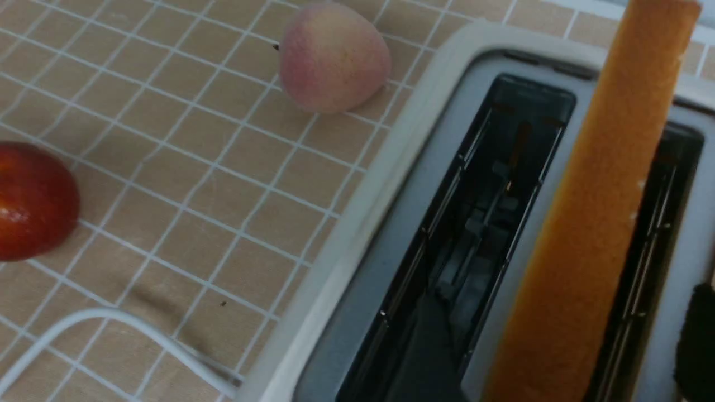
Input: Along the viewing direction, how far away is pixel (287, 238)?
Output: 362 mm
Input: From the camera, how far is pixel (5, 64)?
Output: 479 mm
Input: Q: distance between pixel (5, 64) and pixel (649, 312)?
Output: 565 mm
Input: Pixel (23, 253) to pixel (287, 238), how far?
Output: 170 mm
